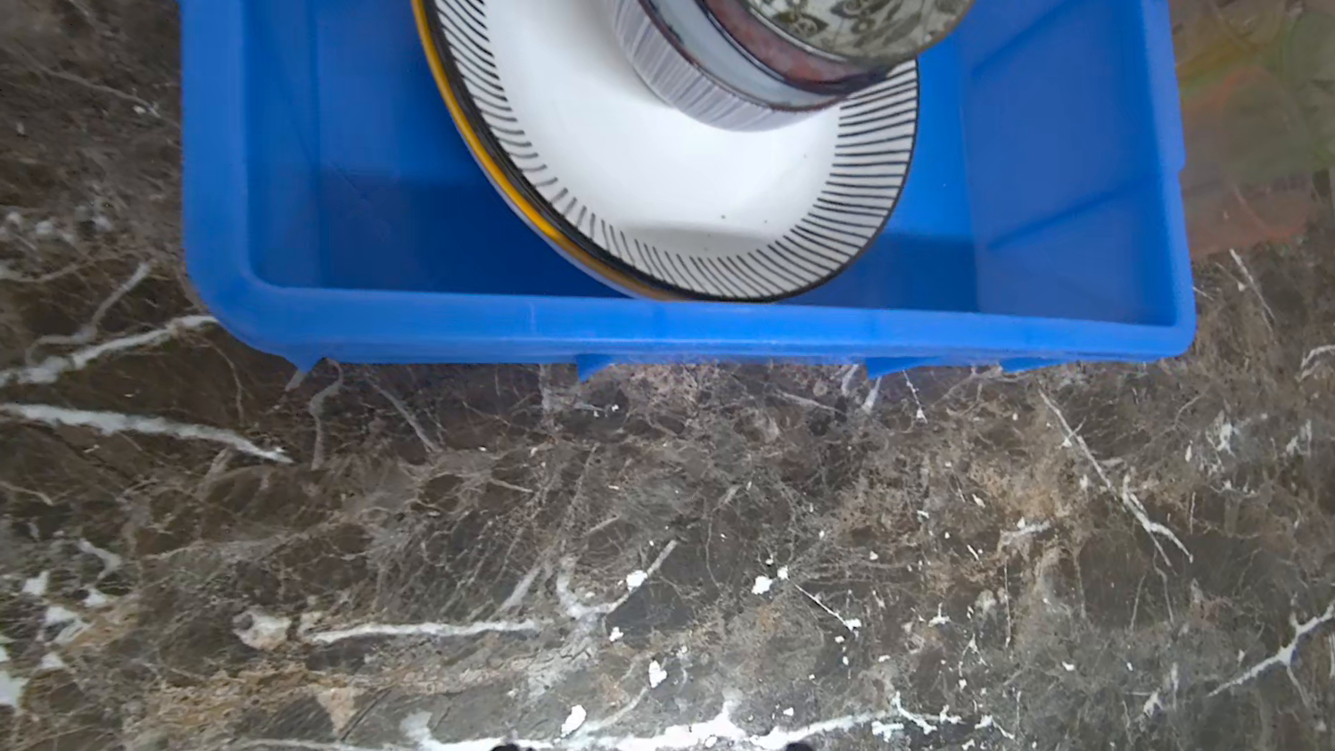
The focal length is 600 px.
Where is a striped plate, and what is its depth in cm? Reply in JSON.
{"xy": [689, 211], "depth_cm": 24.4}
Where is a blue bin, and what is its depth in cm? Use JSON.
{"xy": [363, 252], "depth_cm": 22.5}
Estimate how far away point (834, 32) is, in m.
0.21
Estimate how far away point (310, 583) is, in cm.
21.6
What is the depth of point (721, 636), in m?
0.28
